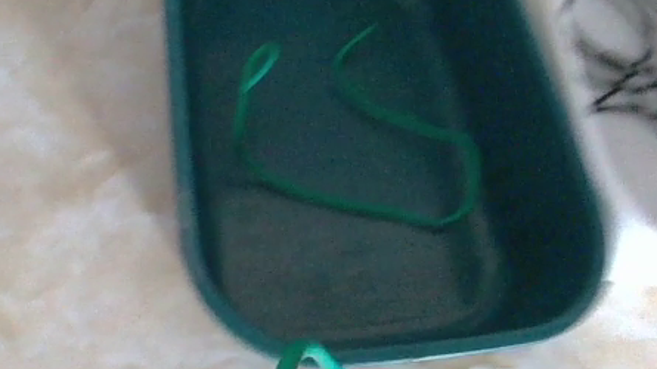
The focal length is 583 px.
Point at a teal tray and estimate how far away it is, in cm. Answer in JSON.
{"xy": [535, 132], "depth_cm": 25.5}
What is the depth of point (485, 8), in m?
0.29
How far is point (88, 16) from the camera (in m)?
0.31
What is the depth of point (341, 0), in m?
0.33
